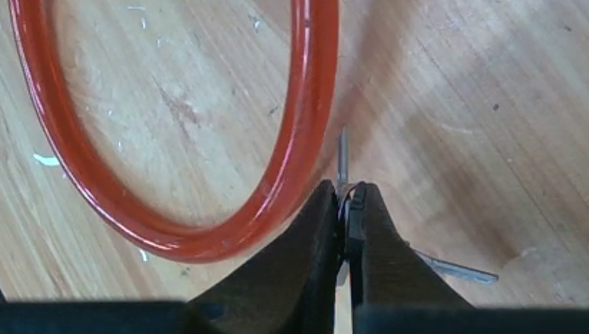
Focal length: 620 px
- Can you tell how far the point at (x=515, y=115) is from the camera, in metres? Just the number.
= 0.149
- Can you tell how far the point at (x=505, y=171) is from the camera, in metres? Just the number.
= 0.154
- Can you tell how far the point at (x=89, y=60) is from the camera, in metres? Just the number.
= 0.267
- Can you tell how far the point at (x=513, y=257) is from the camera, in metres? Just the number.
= 0.158
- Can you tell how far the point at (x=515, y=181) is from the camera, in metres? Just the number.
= 0.153
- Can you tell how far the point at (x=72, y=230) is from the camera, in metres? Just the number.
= 0.307
